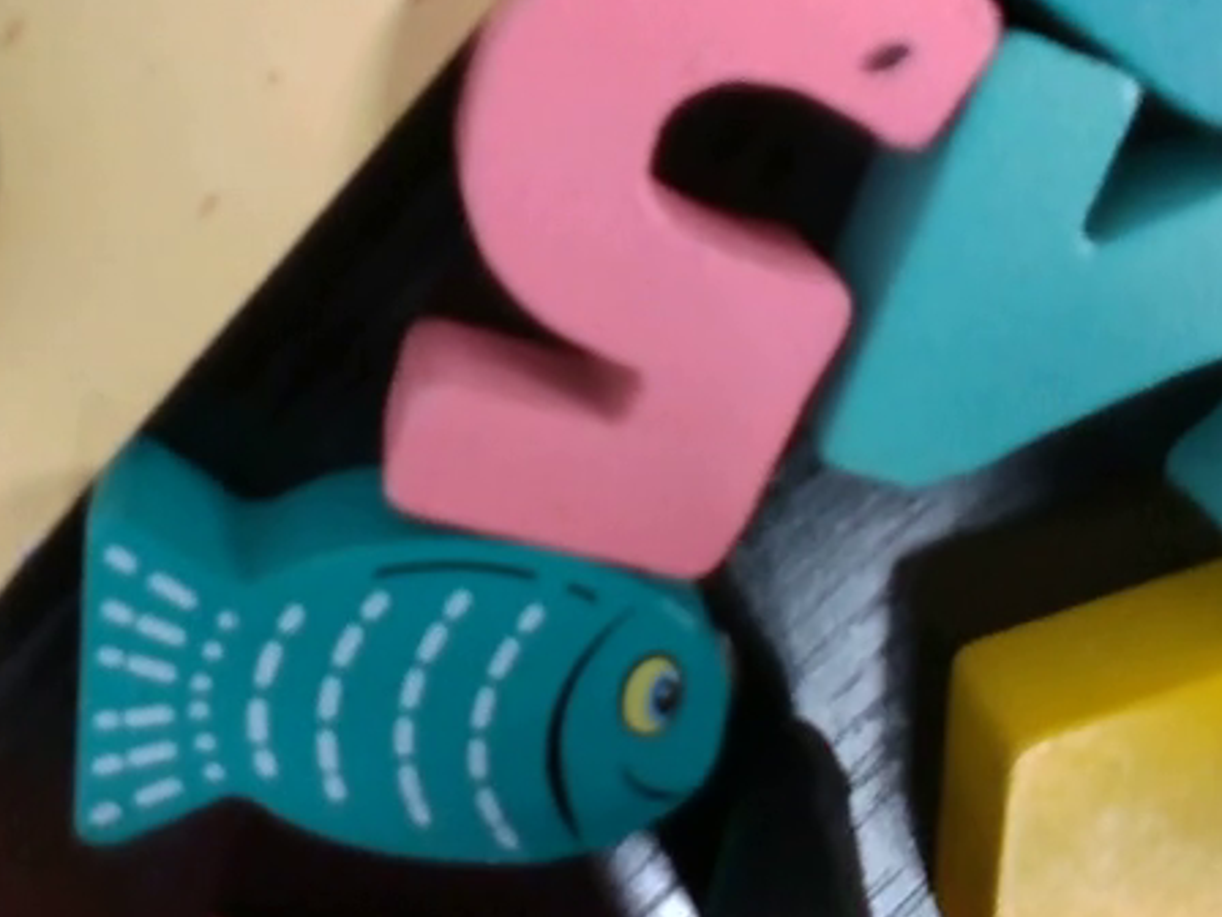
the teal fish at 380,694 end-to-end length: 0.037 m
